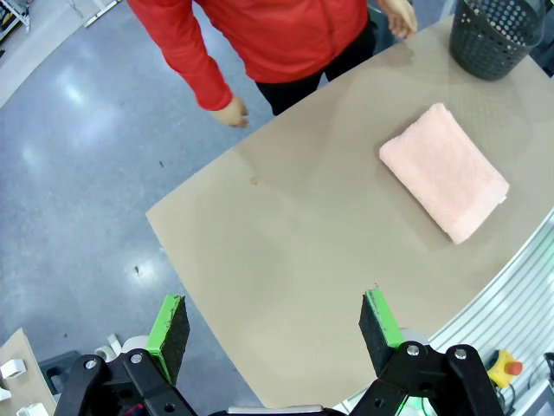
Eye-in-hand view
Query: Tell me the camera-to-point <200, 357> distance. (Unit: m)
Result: about 1.52 m
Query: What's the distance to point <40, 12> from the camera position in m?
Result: about 1.83 m
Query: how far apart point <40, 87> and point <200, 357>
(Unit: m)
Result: about 2.71 m
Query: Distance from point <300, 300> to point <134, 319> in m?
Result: about 1.34 m
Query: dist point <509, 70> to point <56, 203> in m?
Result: about 2.49 m
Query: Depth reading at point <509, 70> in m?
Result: about 0.60 m
